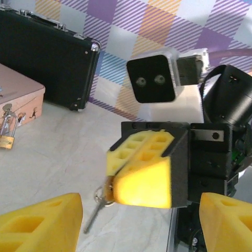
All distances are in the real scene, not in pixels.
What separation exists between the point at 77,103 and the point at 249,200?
55.8 cm

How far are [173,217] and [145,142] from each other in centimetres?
34.0

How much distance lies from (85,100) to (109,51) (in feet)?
0.630

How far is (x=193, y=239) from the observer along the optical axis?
38.6 cm

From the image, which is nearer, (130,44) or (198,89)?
(198,89)

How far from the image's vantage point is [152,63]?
0.168 m

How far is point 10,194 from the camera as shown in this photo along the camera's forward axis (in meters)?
0.371

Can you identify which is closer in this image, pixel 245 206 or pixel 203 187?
pixel 245 206

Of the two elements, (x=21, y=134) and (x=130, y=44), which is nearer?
(x=21, y=134)

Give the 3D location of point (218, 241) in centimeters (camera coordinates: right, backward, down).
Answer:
(3.4, -7.2, 4.2)

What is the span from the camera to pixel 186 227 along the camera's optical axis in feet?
1.325

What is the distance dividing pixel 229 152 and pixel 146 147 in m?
0.074

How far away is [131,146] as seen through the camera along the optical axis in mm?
159

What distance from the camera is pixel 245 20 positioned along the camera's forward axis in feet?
1.760

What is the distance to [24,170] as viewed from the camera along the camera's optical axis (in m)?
0.420

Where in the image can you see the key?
[96, 209]

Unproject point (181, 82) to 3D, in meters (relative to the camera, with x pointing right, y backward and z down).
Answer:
(0.048, -0.174, -0.038)

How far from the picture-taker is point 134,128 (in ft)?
0.646
